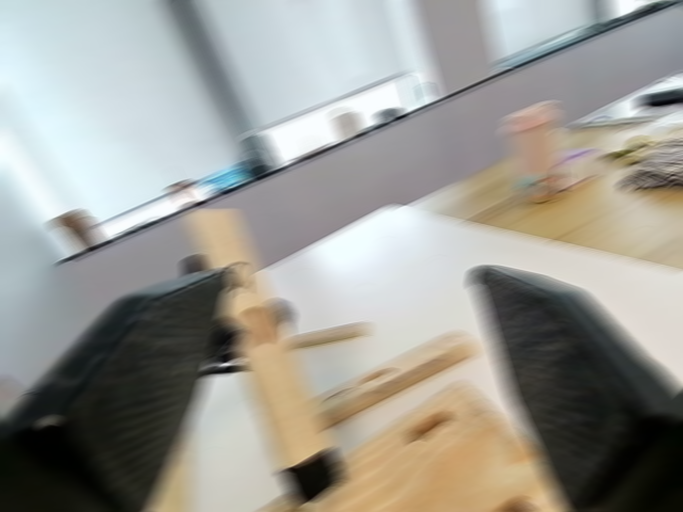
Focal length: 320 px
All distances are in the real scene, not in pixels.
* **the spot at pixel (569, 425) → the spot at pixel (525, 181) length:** 70 centimeters.
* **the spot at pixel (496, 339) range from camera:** 9 centimeters.
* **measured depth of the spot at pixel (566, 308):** 6 centimeters.
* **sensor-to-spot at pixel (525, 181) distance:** 65 centimeters.
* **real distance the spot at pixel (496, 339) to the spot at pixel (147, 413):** 9 centimeters.
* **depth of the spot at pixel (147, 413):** 6 centimeters.
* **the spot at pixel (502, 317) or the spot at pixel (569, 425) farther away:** The spot at pixel (502, 317).
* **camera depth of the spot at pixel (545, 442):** 7 centimeters.
